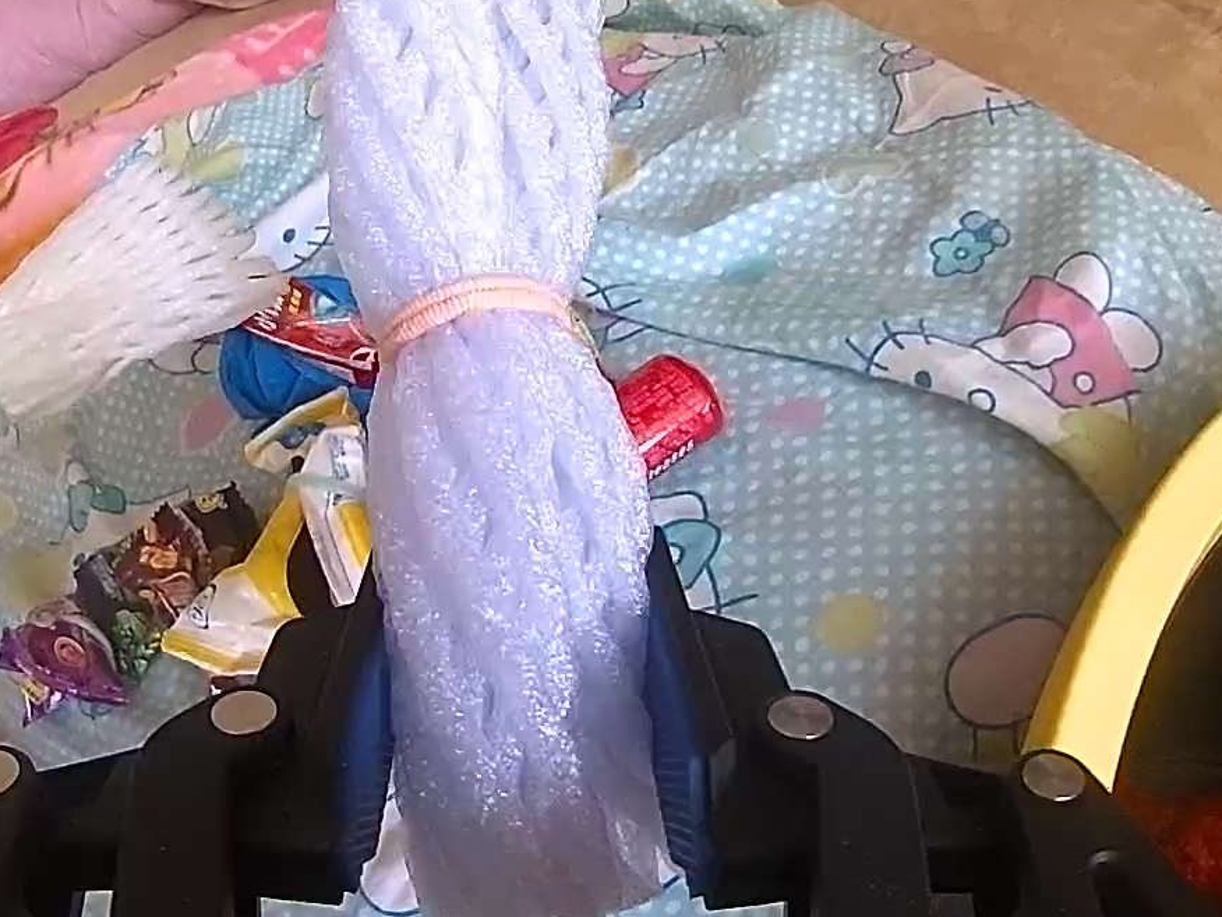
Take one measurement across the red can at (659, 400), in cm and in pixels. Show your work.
Real size ≈ 2.8 cm
Endpoints: (636, 367), (693, 449)
Apparent size = sqrt((693 - 636)^2 + (449 - 367)^2) = 100 px
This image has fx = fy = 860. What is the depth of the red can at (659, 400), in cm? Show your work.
Distance from the camera = focal length * real size / apparent size = 860 * 2.8 / 100 = 24.1 cm
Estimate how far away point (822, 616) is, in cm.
19.7
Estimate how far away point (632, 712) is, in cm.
9.0
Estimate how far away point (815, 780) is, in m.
0.067
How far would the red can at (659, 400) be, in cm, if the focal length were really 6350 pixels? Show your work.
Distance from the camera = focal length * real size / apparent size = 6350 * 2.8 / 100 = 177.8 cm
